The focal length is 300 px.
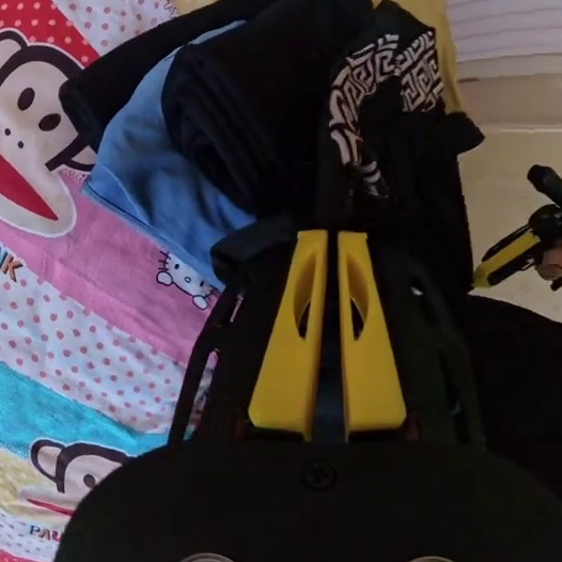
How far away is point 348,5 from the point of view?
0.21 meters

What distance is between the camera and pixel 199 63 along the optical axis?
0.525ft

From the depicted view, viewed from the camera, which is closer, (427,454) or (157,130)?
(427,454)

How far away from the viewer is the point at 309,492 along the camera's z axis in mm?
49

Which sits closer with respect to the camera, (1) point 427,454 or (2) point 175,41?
(1) point 427,454

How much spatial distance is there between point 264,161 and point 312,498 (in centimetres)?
19.7

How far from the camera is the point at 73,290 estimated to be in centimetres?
28.2

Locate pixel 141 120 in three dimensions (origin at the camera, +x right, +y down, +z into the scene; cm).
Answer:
(-11.3, -11.8, 20.1)

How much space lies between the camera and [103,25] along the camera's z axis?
0.22m

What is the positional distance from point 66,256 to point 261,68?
0.26 m

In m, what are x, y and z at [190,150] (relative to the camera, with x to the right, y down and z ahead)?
(-0.074, -0.100, 0.219)

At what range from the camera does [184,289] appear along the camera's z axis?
35.3 centimetres

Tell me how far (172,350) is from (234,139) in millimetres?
265

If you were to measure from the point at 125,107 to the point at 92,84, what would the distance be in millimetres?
41

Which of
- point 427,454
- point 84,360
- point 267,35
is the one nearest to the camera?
point 427,454

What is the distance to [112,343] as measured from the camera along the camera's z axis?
1.032 feet

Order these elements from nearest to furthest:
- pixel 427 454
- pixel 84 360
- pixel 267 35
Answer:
pixel 427 454 < pixel 267 35 < pixel 84 360

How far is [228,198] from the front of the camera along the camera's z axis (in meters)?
0.27

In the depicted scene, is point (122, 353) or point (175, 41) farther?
point (122, 353)

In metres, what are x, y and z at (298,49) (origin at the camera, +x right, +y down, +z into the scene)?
(0.007, -0.180, 0.192)

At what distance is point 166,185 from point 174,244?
53 millimetres

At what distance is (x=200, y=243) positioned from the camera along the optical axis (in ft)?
0.91

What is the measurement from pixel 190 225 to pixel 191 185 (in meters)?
0.04
